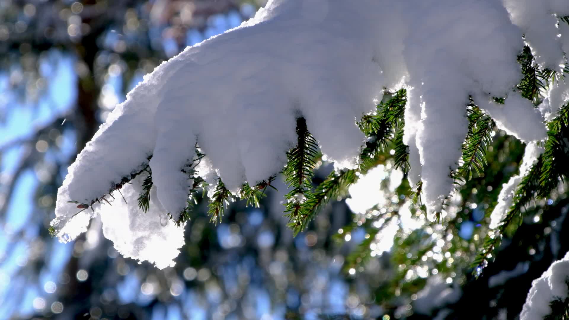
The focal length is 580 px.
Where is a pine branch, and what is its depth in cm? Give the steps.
Pixel: (300, 176)
Edge pixels: (295, 234), (304, 119)
Apparent size = sqrt((304 - 295)^2 + (234 - 119)^2) = 115 px
Actual size: about 13.0 cm
Depth = focal length * actual size / apparent size = 580 * 13.0 / 115 = 65.6 cm
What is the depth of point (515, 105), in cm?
60.2
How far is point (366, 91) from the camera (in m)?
0.633
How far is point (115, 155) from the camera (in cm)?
62.4
